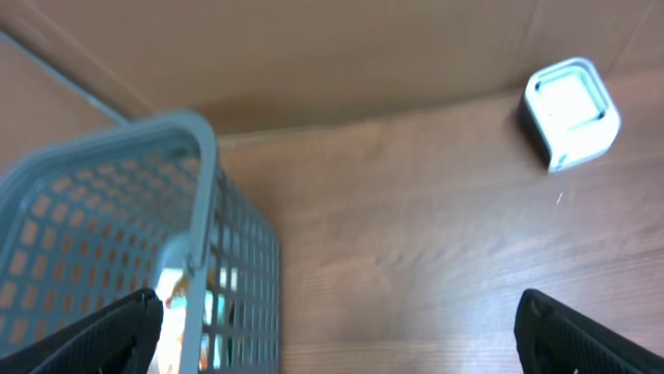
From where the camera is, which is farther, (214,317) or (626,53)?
(626,53)

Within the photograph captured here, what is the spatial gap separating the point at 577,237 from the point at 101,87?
31.14 inches

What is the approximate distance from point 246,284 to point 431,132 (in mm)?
394

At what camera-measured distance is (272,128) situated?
685 millimetres

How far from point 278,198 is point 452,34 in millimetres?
385

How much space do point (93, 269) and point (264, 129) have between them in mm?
375

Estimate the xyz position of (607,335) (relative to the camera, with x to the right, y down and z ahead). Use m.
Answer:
(0.056, 0.030, 0.067)

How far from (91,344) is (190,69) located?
0.550 metres

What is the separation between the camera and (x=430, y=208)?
1.744ft

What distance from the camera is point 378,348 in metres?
0.469

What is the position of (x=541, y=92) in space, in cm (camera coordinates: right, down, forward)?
(29.1, -13.2, 46.8)

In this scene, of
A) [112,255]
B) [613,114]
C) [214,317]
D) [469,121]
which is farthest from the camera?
[469,121]

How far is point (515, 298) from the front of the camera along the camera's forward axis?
0.449 m

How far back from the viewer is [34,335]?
0.390m

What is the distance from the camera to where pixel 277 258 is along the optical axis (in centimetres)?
53.1

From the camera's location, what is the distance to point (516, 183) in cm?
51.2

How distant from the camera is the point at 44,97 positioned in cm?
55.6

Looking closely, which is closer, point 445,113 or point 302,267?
point 302,267

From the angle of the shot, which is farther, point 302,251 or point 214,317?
point 302,251

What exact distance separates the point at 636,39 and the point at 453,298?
1.509 ft

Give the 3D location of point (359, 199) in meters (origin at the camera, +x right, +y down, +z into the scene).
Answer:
(0.044, 0.021, 0.571)

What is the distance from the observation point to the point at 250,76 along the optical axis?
555 mm

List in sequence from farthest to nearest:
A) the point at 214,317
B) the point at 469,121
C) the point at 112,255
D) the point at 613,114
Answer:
the point at 469,121
the point at 112,255
the point at 613,114
the point at 214,317
